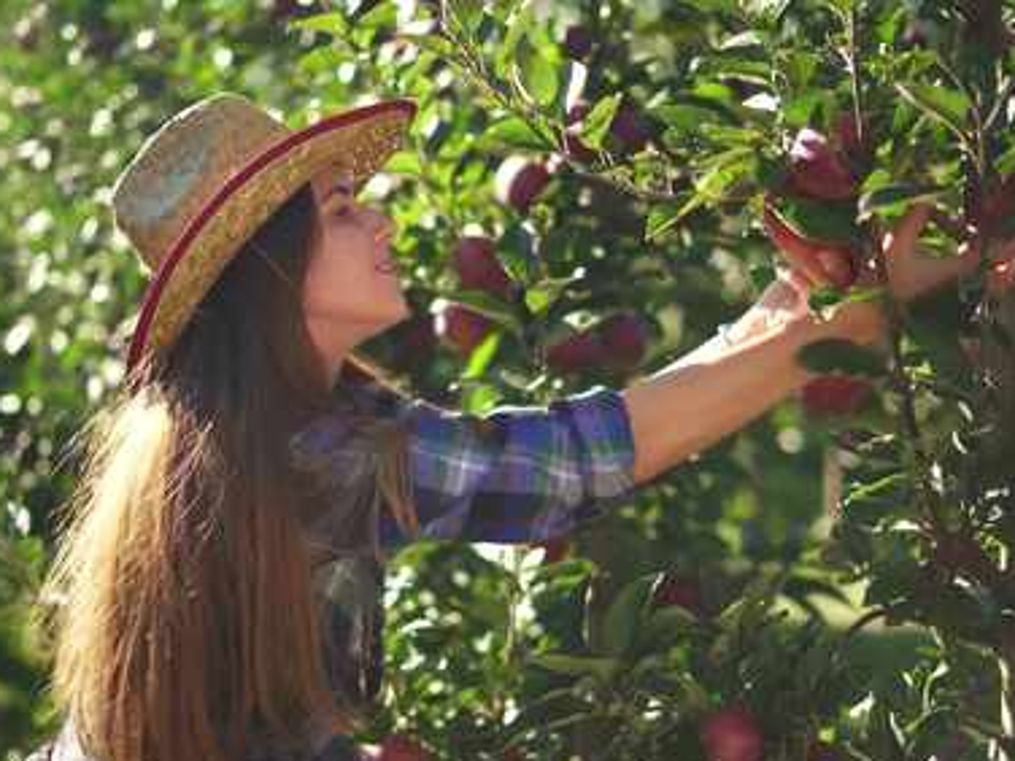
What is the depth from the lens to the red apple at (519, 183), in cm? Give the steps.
Edge pixels: (494, 181), (550, 181)
Actual size across the line of sight ≈ 6.0 cm
Apparent size = 550 - 494 = 56 px
Focal length ≈ 2350 px
Distance = focal length × actual size / apparent size = 2350 × 6.0 / 56 = 251.8 cm
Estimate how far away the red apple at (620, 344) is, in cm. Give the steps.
Edge pixels: (623, 313), (623, 368)
Actual size across the line of sight ≈ 6.1 cm
Apparent size = 368 - 313 = 55 px
Distance = focal length × actual size / apparent size = 2350 × 6.1 / 55 = 260.6 cm
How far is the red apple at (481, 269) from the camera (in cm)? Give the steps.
Edge pixels: (482, 236), (482, 291)
Actual size across the line of sight ≈ 5.9 cm
Apparent size = 291 - 236 = 55 px
Distance = focal length × actual size / apparent size = 2350 × 5.9 / 55 = 252.1 cm
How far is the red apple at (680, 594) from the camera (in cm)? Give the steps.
Edge pixels: (655, 592), (706, 607)
Actual size across the line of sight ≈ 5.4 cm
Apparent size = √((706 - 655)² + (607 - 592)²) = 53 px
Distance = focal length × actual size / apparent size = 2350 × 5.4 / 53 = 239.4 cm
